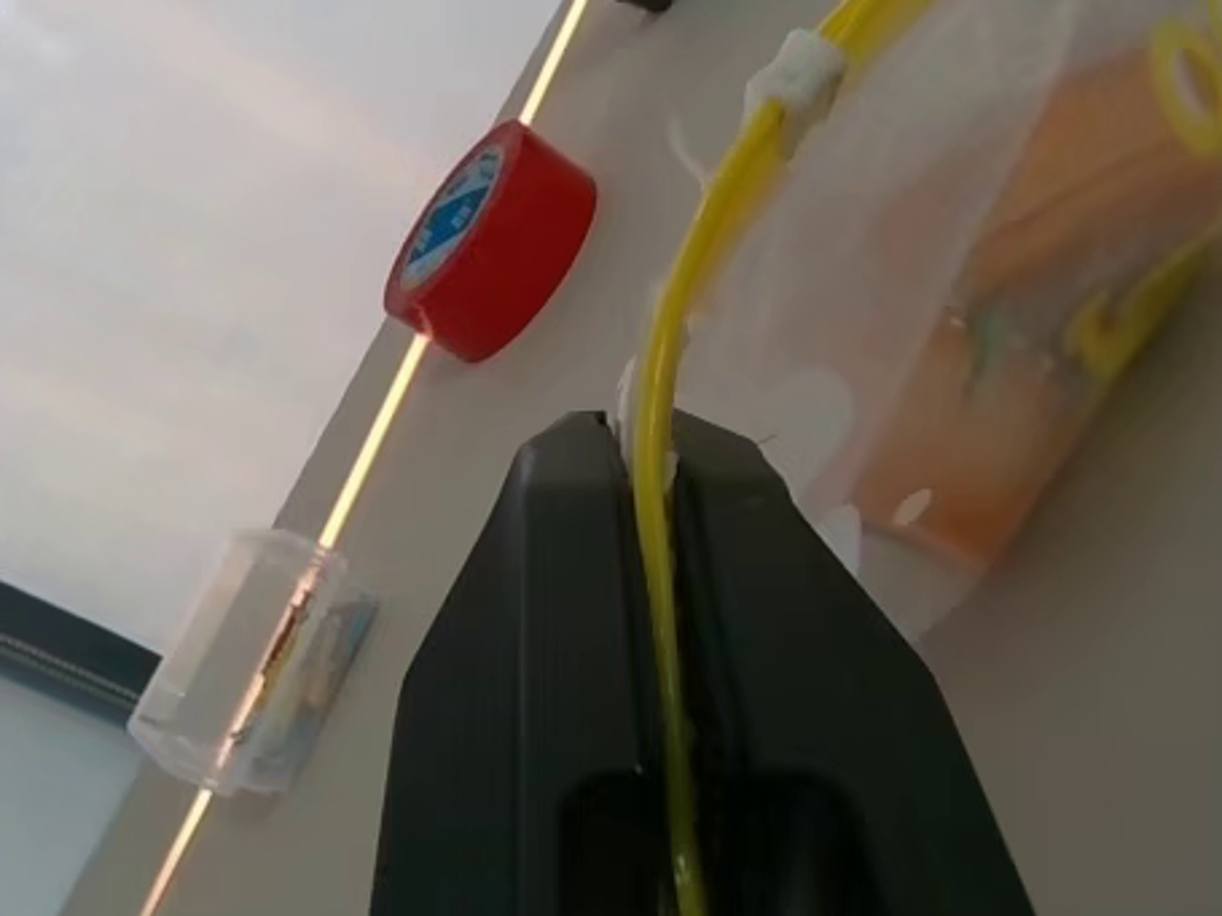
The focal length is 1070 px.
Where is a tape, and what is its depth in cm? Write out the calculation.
Location: (492, 240)
Edges: (428, 336), (557, 155)
Apparent span = √((557 - 428)² + (336 - 155)²) = 222 px
True span ≈ 9.9 cm
Depth = focal length · true span / apparent span = 1070 · 9.9 / 222 = 47.7 cm
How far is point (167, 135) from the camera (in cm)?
78.1
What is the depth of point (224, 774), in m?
0.394
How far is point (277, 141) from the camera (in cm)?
81.2
